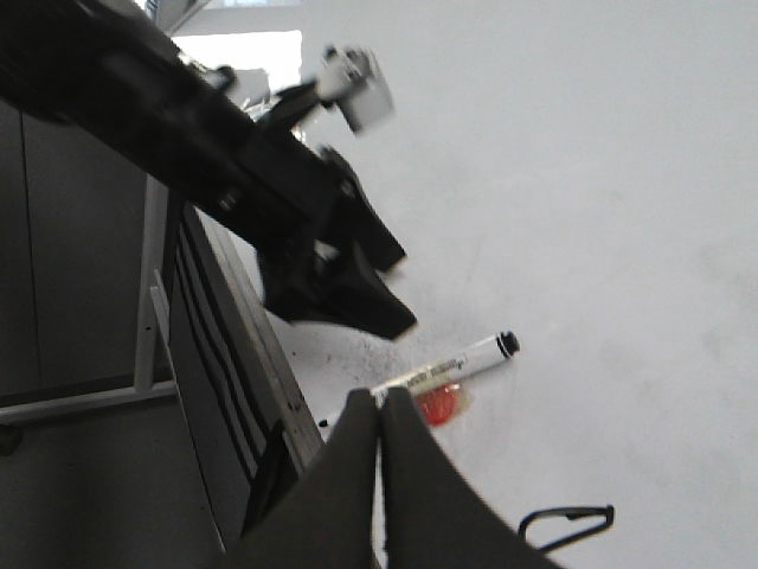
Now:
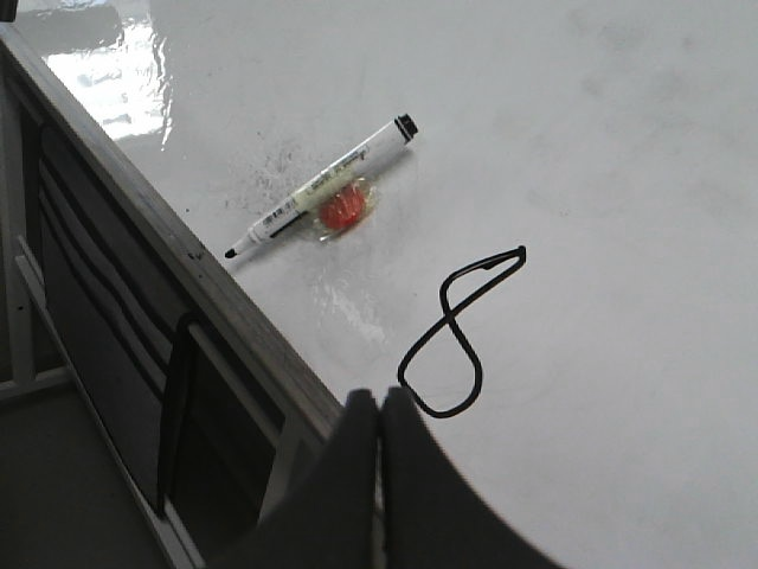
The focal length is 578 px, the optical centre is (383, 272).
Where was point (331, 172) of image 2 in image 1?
[427, 374]
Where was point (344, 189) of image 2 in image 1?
[437, 390]
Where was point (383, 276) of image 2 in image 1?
hidden
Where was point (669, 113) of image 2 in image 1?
out of view
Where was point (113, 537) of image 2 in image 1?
[196, 552]
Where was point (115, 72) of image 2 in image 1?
hidden
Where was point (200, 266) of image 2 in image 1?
[297, 420]
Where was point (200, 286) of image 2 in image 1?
[294, 442]
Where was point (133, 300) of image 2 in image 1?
[239, 386]
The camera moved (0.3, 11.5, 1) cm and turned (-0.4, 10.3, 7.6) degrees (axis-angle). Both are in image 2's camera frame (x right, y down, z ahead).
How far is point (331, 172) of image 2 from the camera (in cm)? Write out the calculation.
In image 1: (427, 374)
Lens distortion: small
Corrected for the turn = (427, 374) rotated by (0.4, -10.3, -7.6) degrees = (336, 370)
Parallax in y = 370 - 172 = 198 px
Pixels from centre = 370 - 272 = 98 px
Depth = (focal length × move down - pixels from centre × move ahead) / parallax = (578 × 11.5 - 98 × 1) / 198 = (6647 - 98) / 198 = 6549 / 198 = 33.1 cm
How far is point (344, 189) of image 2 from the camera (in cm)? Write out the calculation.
In image 1: (437, 390)
Lens distortion: small
Corrected for the turn = (437, 390) rotated by (0.4, -10.3, -7.6) degrees = (348, 384)
Parallax in y = 384 - 189 = 195 px
Pixels from centre = 384 - 272 = 112 px
Depth = (focal length × move down - pixels from centre × move ahead) / parallax = (578 × 11.5 - 112 × 1) / 195 = (6647 - 112) / 195 = 6535 / 195 = 33.5 cm
